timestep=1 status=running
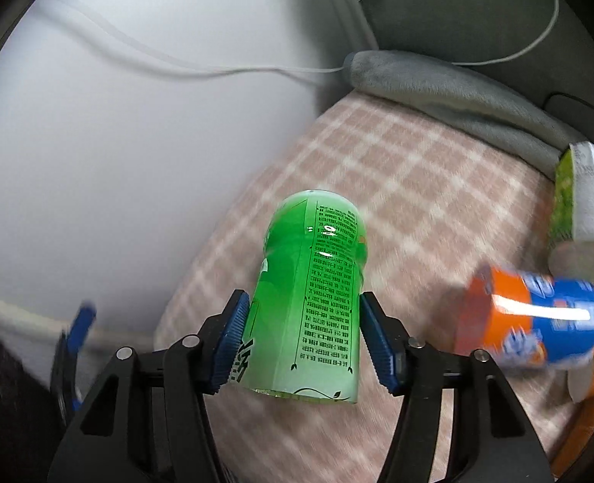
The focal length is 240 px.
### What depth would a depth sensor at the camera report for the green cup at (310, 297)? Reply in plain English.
98 mm or so.

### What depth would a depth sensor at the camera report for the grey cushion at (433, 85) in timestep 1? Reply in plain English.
Approximately 174 mm.

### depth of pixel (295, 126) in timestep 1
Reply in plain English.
Somewhere near 321 mm.

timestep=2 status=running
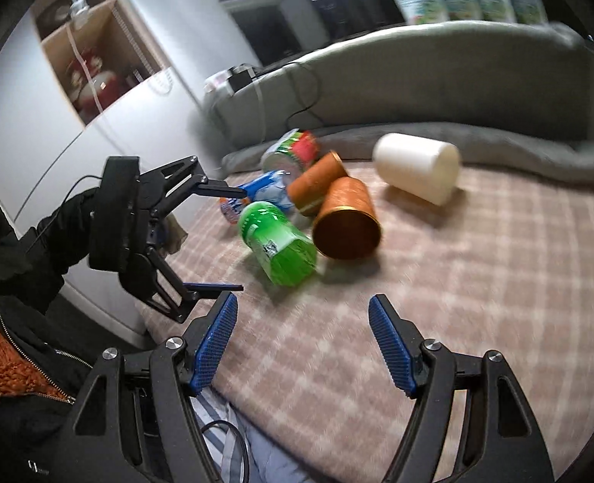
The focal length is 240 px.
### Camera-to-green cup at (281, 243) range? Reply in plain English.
About 240 mm.

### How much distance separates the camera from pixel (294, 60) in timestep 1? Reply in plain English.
Pixel (294, 60) in timestep 1 sits about 244 mm away.

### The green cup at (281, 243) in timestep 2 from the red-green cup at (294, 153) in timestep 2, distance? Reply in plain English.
Approximately 195 mm.

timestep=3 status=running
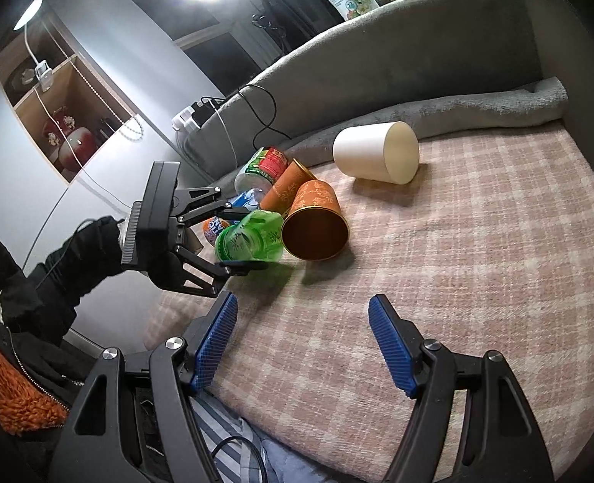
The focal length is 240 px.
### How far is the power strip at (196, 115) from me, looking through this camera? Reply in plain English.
Its depth is about 493 mm.

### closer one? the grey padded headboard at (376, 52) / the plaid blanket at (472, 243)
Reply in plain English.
the plaid blanket

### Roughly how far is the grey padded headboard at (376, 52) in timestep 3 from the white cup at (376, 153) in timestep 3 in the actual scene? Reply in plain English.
I get 176 mm.

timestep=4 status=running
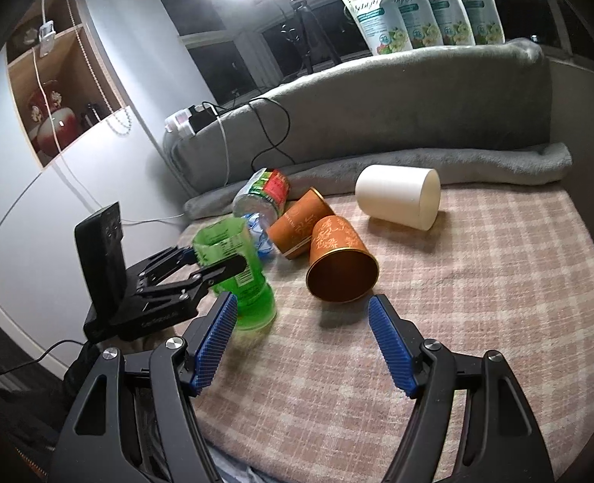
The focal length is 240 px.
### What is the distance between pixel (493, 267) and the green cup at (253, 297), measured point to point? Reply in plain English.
About 257 mm, straight-line.

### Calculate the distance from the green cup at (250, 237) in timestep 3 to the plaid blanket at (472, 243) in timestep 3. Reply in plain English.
I'd say 223 mm.

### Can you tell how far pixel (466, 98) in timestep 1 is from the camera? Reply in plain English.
Its depth is about 157 mm.

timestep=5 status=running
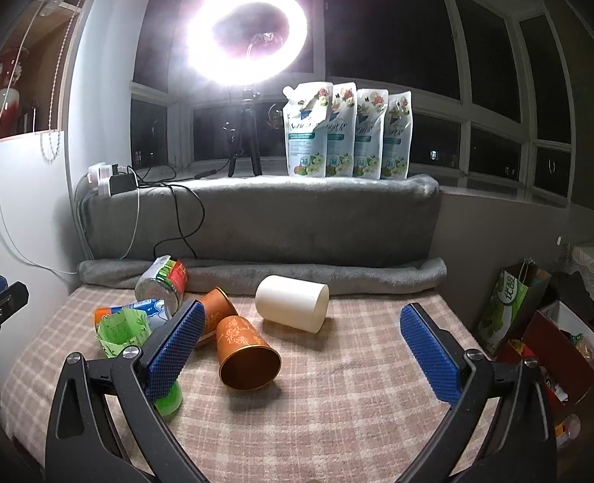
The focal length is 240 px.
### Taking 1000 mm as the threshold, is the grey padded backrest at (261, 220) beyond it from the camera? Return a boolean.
false

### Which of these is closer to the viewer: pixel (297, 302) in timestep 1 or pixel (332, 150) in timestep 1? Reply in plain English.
Pixel (297, 302) in timestep 1, I think.

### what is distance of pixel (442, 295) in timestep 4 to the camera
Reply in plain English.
Around 198 mm.

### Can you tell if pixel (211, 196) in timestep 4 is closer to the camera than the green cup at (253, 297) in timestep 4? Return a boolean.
false

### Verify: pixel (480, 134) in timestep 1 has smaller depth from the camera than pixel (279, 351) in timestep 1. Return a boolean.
false

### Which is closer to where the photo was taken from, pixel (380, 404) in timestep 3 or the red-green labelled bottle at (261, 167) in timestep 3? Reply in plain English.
Pixel (380, 404) in timestep 3 sits closer.

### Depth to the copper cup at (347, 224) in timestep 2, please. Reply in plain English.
It's about 283 mm away.

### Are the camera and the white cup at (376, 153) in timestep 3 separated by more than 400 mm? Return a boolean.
false

